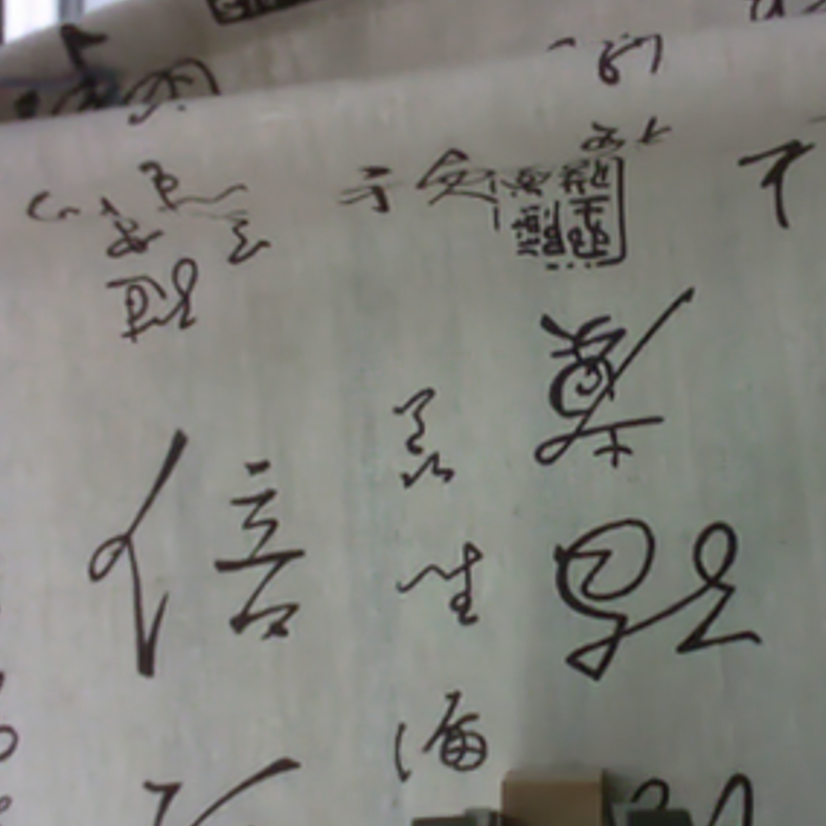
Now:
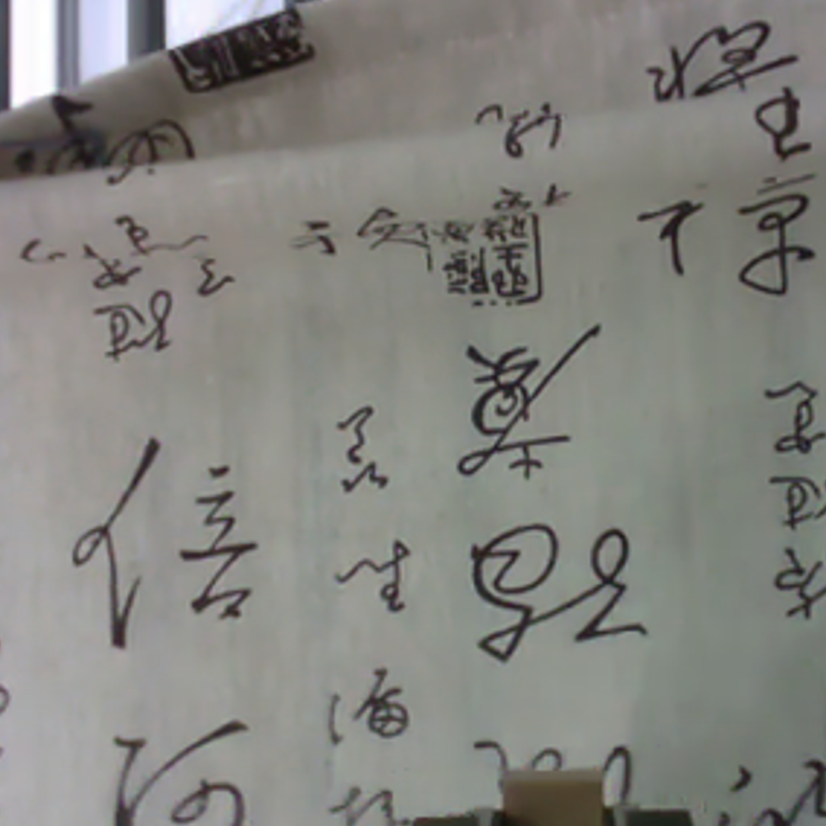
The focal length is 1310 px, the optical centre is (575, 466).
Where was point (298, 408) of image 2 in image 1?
[348, 392]
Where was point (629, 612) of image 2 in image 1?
[739, 618]
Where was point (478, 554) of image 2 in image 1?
[562, 555]
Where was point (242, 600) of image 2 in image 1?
[289, 616]
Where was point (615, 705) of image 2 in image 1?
[727, 726]
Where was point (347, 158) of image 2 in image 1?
[413, 89]
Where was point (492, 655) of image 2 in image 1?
[583, 673]
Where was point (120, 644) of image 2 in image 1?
[147, 671]
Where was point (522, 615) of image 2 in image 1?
[615, 624]
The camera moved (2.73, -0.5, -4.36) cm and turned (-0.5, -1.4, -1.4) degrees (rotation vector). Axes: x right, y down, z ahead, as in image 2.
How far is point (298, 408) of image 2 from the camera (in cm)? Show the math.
Match in image 1: (348, 392)
Lens distortion: small
Corrected for the turn = (348, 392) rotated by (0.5, 1.4, 1.4) degrees = (383, 376)
Parallax in x = 383 - 298 = 85 px
Pixels from centre = 383 - 575 = -192 px
Depth = (focal length * move right - pixels from centre * move ahead) / parallax = (1310 * 2.73 - (-192) * (-4.36)) / 85 = (3576.3 - 837.12) / 85 = 2739.18 / 85 = 32.2 cm
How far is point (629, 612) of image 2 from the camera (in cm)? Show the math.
Match in image 1: (739, 618)
Lens distortion: small
Corrected for the turn = (739, 618) rotated by (0.5, 1.4, 1.4) degrees = (768, 611)
Parallax in x = 768 - 629 = 139 px
Pixels from centre = 768 - 575 = 193 px
Depth = (focal length * move right - pixels from centre * move ahead) / parallax = (1310 * 2.73 - 193 * (-4.36)) / 139 = (3576.3 - (-841.48)) / 139 = 4417.78 / 139 = 31.8 cm
